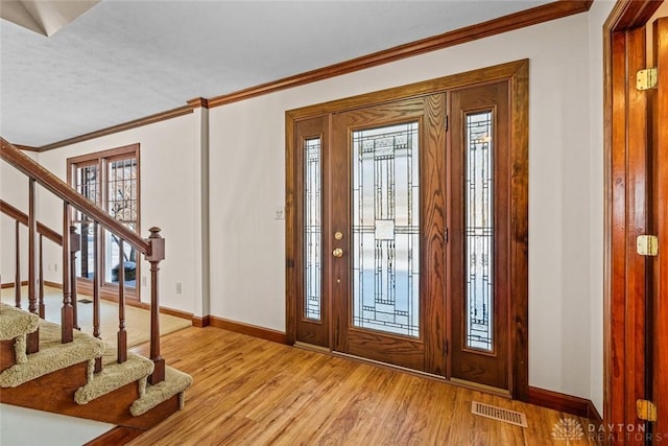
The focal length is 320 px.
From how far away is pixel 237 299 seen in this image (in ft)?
11.1

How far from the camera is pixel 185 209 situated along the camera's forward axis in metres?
3.84

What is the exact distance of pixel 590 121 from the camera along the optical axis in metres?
1.88

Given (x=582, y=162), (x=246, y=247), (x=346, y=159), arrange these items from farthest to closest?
(x=246, y=247) → (x=346, y=159) → (x=582, y=162)

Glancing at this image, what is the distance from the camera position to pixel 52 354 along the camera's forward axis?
1.41m

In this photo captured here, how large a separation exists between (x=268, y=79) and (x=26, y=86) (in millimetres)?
2340

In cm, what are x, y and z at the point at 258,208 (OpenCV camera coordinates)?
(-77, -15, 323)

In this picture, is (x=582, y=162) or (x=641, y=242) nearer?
(x=641, y=242)

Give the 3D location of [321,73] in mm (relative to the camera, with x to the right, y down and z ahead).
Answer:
(-106, -1313, 2795)

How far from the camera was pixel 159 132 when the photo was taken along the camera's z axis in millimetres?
4027

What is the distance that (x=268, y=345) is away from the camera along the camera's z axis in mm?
3035

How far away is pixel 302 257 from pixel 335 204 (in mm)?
609

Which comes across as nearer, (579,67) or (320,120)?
(579,67)

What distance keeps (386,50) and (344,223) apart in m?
1.40

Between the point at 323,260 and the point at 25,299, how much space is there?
4.42m

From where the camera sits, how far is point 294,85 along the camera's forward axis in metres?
2.96

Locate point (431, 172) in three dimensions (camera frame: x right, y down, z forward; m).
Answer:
(0.72, -0.37, 2.35)

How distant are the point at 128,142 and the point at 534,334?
16.6ft

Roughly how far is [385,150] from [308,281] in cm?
136

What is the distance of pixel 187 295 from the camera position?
3.80 meters

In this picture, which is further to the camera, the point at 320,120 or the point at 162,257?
the point at 320,120

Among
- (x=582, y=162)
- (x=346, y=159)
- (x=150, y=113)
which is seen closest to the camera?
(x=582, y=162)

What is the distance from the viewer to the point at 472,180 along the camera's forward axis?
7.34 feet
